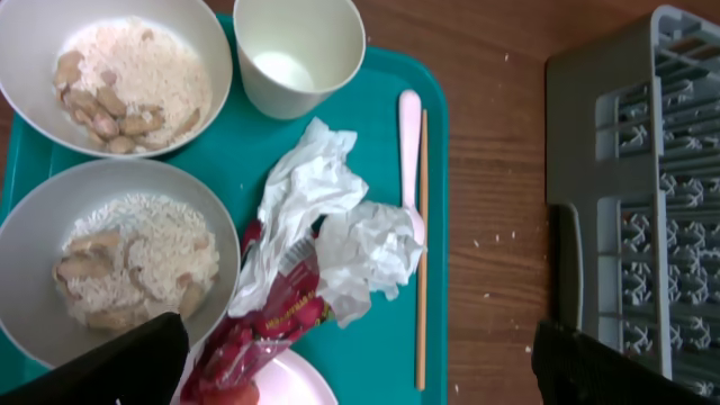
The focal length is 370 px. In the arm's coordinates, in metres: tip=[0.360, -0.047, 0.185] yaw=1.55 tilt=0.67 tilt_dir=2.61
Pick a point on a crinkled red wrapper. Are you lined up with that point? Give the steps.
Crinkled red wrapper: pixel (249, 339)
Where the gripper would land if lowered straight down: (276, 281)
Offset right in the image ≈ -0.015 m
Offset up in the image ≈ -0.033 m
Image right, in the arm's axes = (cos(yaw), sin(yaw)) = (cos(1.55), sin(1.55)) = (0.021, 1.000)
Image up, in the arm's axes = (-sin(yaw), cos(yaw)) = (-1.000, 0.021)
Move = offset right × image right + offset up × image up = -0.015 × (0.021, 1.000) + (-0.033) × (-1.000, 0.021) = (0.033, -0.016) m
New position = tip + move = (0.360, -0.047) + (0.033, -0.016) = (0.393, -0.063) m
Distance to move = √(0.033² + (-0.016)²) = 0.037 m
Lined up (within 0.02 m)? 0.037 ≥ 0.02, so no
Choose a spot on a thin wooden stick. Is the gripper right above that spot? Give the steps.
Thin wooden stick: pixel (421, 344)
Where the gripper would land if lowered straight down: (276, 281)
Offset right in the image ≈ 0.128 m
Offset up in the image ≈ -0.059 m
Image right, in the arm's axes = (cos(yaw), sin(yaw)) = (cos(1.55), sin(1.55)) = (0.021, 1.000)
Image up, in the arm's axes = (-sin(yaw), cos(yaw)) = (-1.000, 0.021)
Move = offset right × image right + offset up × image up = 0.128 × (0.021, 1.000) + (-0.059) × (-1.000, 0.021) = (0.062, 0.127) m
New position = tip + move = (0.360, -0.047) + (0.062, 0.127) = (0.422, 0.080) m
Distance to move = √(0.062² + 0.127²) = 0.141 m
Lined up (within 0.02 m)? 0.141 ≥ 0.02, so no
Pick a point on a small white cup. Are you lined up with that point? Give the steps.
Small white cup: pixel (300, 35)
Where the gripper would land if lowered straight down: (276, 281)
Offset right in the image ≈ 0.011 m
Offset up in the image ≈ 0.169 m
Image right, in the arm's axes = (cos(yaw), sin(yaw)) = (cos(1.55), sin(1.55)) = (0.021, 1.000)
Image up, in the arm's axes = (-sin(yaw), cos(yaw)) = (-1.000, 0.021)
Move = offset right × image right + offset up × image up = 0.011 × (0.021, 1.000) + 0.169 × (-1.000, 0.021) = (-0.169, 0.015) m
New position = tip + move = (0.360, -0.047) + (-0.169, 0.015) = (0.191, -0.032) m
Distance to move = √((-0.169)² + 0.015²) = 0.170 m
Lined up (within 0.02 m)? 0.170 ≥ 0.02, so no
